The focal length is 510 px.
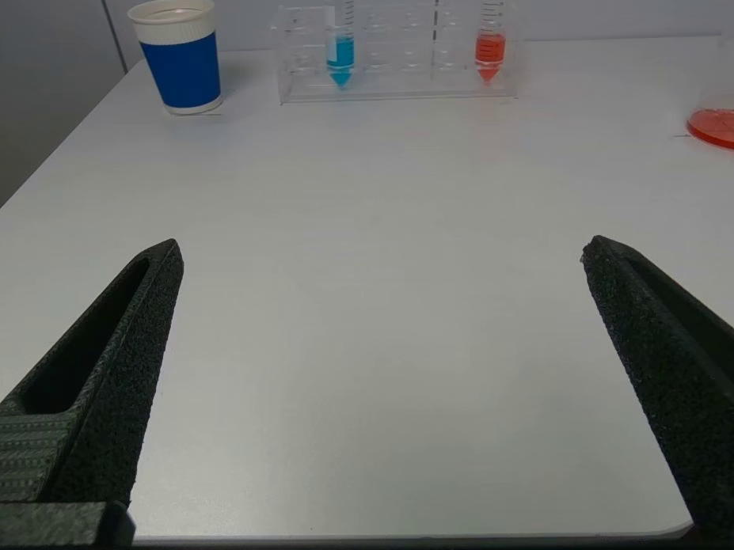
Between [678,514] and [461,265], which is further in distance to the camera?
[461,265]

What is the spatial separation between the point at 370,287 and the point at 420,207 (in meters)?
0.09

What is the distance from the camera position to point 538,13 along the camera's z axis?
62.6 cm

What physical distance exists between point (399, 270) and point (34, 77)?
0.70 meters

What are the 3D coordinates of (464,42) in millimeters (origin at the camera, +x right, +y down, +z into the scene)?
(107, -258, 564)

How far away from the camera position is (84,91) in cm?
73.7

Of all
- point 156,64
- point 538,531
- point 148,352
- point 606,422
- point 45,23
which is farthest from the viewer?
point 45,23

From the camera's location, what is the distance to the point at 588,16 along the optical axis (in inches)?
24.84

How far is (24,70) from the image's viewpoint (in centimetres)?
71.4

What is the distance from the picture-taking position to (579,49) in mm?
622

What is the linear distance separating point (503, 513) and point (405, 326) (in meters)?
0.11

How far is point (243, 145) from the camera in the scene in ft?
1.50

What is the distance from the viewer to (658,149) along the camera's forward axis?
17.38 inches

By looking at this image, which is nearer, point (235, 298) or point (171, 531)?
point (171, 531)

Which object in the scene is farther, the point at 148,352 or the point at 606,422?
the point at 606,422

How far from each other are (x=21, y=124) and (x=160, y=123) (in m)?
0.45

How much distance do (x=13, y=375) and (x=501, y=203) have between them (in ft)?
1.09

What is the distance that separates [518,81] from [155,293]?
0.54 m

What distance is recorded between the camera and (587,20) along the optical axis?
634 millimetres

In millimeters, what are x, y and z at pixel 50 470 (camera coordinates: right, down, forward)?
(-41, 25, 64)

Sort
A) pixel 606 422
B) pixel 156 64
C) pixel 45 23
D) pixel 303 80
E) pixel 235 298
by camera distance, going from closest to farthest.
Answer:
pixel 606 422, pixel 235 298, pixel 156 64, pixel 303 80, pixel 45 23

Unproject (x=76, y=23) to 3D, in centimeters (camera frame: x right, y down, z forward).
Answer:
(-39.3, -34.0, 66.6)

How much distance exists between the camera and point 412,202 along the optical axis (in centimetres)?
38.5
